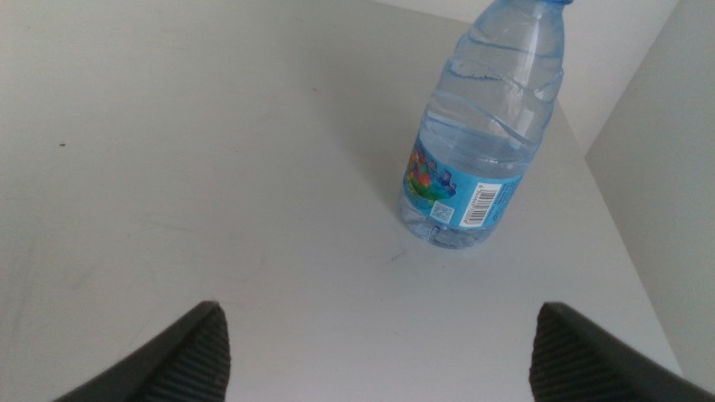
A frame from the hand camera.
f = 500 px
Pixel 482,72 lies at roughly 10 inches from the camera.
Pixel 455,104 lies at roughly 10 inches from the camera.
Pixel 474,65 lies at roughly 10 inches from the camera.
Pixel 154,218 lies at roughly 11 inches from the camera.
